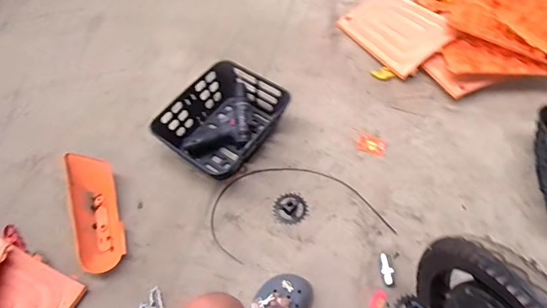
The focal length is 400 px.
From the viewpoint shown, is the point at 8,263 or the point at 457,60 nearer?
the point at 8,263

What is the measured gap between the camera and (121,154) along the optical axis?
3.763 feet

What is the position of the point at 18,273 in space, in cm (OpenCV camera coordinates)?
(-59.4, 27.7, 93.9)

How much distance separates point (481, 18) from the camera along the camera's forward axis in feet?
4.075

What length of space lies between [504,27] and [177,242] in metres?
1.133

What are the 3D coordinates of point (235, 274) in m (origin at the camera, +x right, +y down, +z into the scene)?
(-0.088, 0.284, 0.952)

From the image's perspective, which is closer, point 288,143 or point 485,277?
point 485,277

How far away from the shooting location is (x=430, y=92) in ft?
3.985

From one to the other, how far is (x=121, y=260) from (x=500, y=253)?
2.638 feet

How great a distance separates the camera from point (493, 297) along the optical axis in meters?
0.614

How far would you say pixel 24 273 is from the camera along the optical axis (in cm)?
94.0

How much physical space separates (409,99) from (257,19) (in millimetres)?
617

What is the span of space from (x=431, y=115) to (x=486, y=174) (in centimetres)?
22.3

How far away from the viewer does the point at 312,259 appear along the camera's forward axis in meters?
0.970

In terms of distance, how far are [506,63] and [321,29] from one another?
0.586m

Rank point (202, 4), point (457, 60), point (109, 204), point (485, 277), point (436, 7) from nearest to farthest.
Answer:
1. point (485, 277)
2. point (109, 204)
3. point (457, 60)
4. point (436, 7)
5. point (202, 4)

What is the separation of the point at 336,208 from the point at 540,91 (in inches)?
27.25

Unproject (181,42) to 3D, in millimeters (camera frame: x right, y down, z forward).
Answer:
(-346, -418, 1517)

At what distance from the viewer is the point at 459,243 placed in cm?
64.1

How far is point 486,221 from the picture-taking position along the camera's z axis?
101.0 centimetres

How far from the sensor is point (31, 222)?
1.059 metres

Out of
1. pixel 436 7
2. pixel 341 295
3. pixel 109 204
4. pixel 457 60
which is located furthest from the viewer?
pixel 436 7

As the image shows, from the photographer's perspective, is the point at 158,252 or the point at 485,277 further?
the point at 158,252
